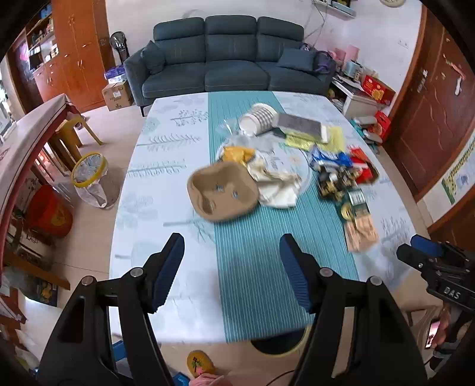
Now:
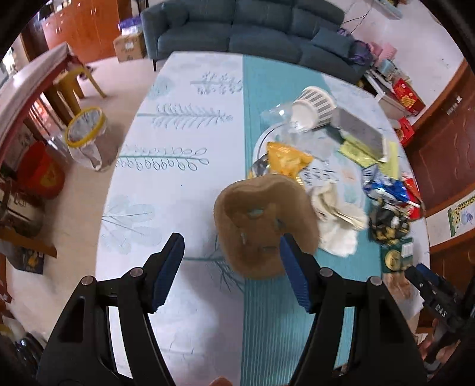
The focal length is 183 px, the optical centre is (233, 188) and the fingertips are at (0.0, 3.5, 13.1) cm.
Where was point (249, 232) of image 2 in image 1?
[214, 201]
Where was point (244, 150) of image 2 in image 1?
[209, 155]
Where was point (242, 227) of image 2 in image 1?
[209, 199]
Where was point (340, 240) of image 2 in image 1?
[282, 197]
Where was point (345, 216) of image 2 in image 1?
[278, 176]
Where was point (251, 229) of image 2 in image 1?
[216, 200]
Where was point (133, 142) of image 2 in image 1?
[135, 163]
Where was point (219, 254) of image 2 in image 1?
[196, 218]
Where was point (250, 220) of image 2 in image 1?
[215, 195]
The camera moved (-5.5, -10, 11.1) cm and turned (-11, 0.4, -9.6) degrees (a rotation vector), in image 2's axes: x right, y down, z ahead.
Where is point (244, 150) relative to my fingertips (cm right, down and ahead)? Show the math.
In image 1: (209, 155)
Lens distortion: small
Without the rotation = (209, 155) rotated by (11, -0.4, 9.6) degrees = (216, 113)
Parallax in y = 113 − 150 = -37 px
Pixels from centre = 113 − 188 = -75 px
Depth = (focal length × move down − pixels from centre × move ahead) ÷ parallax = (183 × (-10) − (-75) × 11.1) ÷ (-37) = (-1830 − (-832.5)) ÷ (-37) = -997.5 ÷ (-37) = 27.0 cm
Right of the camera ≈ 1.6 cm
Down from the camera ≈ -5.8 cm
From the fingertips = (right, down, depth) − fingertips = (1.6, -5.8, 27.0) − (0.0, 3.5, 13.1) = (1.6, -9.3, 13.9) cm
Between the fingers? no
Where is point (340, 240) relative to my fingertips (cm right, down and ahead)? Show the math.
In image 1: (282, 197)
Lens distortion: too large to triangulate
Depth ≈ 20.9 cm
Right of the camera ≈ 14.4 cm
Down from the camera ≈ 6.9 cm
From the fingertips = (right, down, depth) − fingertips = (14.4, 6.9, 20.9) − (0.0, 3.5, 13.1) = (14.4, 3.4, 7.8) cm
Between the fingers? no
